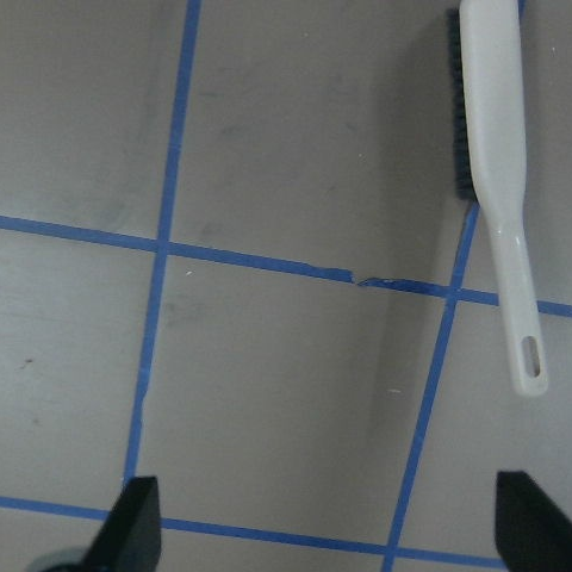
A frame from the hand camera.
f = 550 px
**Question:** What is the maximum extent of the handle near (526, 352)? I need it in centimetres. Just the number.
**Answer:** 11.9

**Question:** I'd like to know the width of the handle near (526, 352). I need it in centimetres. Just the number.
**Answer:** 2.3

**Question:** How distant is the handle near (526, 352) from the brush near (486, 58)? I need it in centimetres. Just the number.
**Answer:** 20.2

